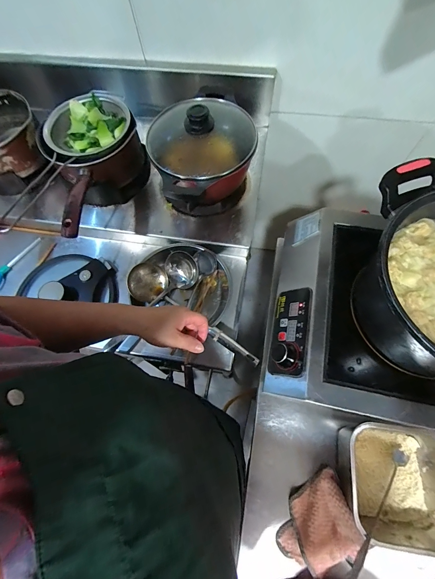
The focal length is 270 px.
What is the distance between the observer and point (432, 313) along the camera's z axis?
355mm

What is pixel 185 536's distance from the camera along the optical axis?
20.4 centimetres

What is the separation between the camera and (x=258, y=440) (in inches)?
20.08

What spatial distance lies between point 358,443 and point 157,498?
0.42m

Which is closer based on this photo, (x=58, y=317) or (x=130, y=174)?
(x=58, y=317)

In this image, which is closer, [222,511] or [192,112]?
[222,511]

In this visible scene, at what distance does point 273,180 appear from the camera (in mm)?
1046

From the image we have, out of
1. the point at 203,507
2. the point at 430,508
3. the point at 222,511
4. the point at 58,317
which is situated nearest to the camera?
the point at 203,507

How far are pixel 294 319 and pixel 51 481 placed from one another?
403mm

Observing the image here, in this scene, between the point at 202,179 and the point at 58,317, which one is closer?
the point at 58,317

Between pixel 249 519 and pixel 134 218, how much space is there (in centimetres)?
69.8

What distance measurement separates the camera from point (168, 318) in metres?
0.39

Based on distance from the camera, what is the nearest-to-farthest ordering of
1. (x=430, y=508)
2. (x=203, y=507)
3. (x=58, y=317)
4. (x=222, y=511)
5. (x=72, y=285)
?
1. (x=203, y=507)
2. (x=222, y=511)
3. (x=58, y=317)
4. (x=430, y=508)
5. (x=72, y=285)

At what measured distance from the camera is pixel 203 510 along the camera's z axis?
0.758 feet

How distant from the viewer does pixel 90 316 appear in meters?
0.37

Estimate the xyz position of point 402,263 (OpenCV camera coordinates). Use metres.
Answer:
(0.268, -0.038, 0.384)

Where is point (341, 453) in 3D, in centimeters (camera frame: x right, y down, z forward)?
(22.7, 30.1, 48.8)

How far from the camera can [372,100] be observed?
71.2 centimetres

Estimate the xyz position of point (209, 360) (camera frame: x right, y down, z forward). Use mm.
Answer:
(-19, 162, 607)

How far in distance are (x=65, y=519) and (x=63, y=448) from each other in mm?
42

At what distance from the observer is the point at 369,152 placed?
33.78 inches

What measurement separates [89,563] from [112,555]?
0.01 metres

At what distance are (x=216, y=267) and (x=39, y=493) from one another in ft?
1.78
